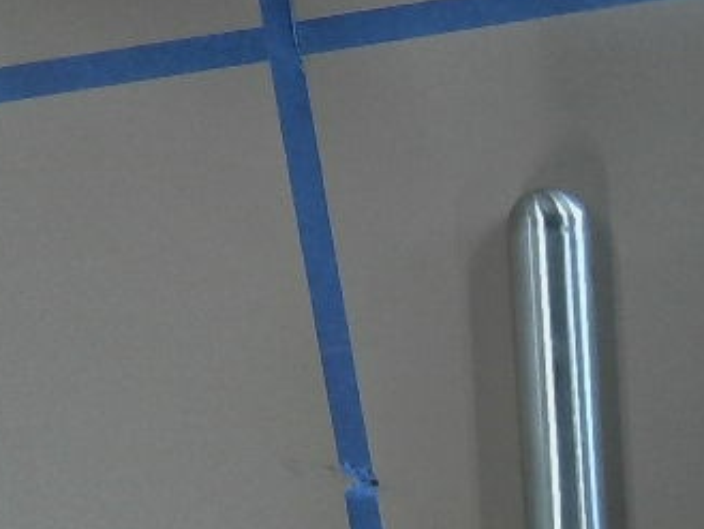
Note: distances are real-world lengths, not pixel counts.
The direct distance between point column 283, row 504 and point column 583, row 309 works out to 11.0 cm.
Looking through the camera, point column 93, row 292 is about 30.4 cm away.
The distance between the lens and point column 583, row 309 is 29.7 cm.
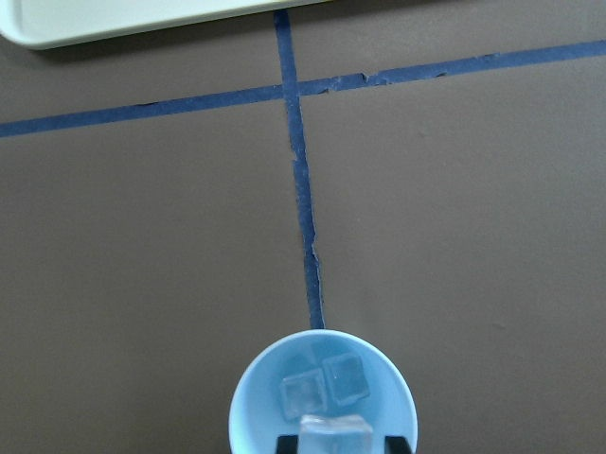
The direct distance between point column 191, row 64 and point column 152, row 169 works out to 7.5 cm.
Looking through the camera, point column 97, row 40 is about 29.4 cm away.
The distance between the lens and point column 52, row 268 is 28.1 cm.
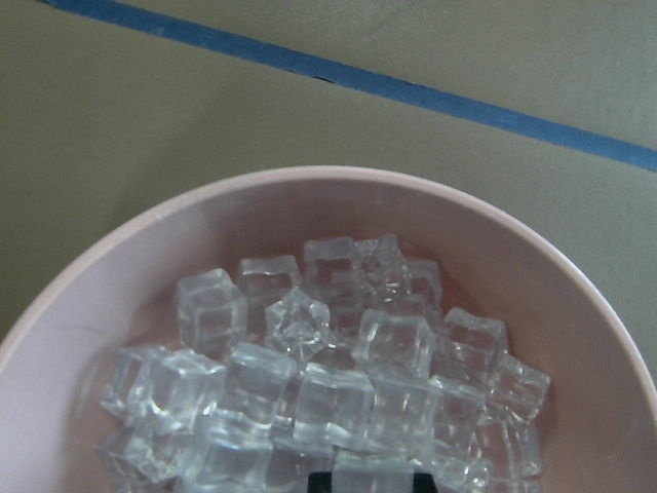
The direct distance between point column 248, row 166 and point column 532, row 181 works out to 13.7 cm.
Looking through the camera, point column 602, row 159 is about 23.5 cm away.
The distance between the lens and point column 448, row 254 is 17.1 cm.
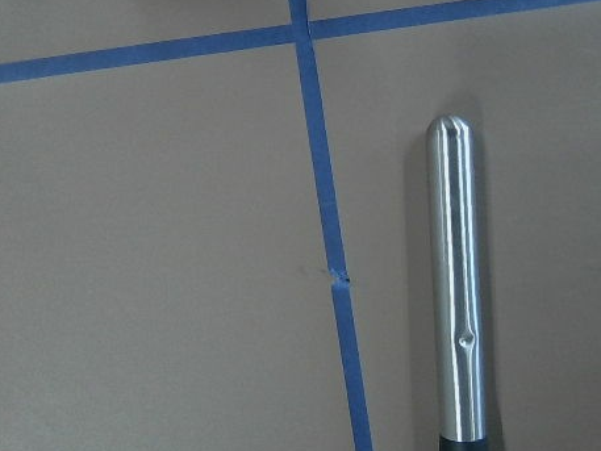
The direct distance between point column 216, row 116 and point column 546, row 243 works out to 19.6 cm.
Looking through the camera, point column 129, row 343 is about 34.2 cm away.
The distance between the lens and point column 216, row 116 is 33.0 cm.
